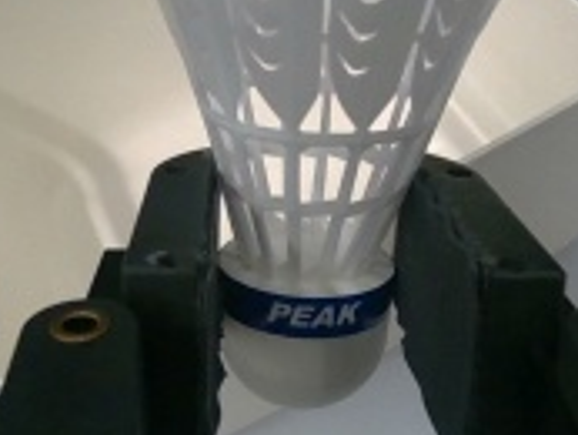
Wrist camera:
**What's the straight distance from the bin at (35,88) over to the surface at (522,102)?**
approx 226 mm

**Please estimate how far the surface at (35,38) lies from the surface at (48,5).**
Estimated: 18 mm.

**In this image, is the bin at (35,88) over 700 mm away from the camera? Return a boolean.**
false

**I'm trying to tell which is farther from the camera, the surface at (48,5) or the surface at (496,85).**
The surface at (496,85) is the farther one.

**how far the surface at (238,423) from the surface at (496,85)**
Roughly 195 mm in a straight line.

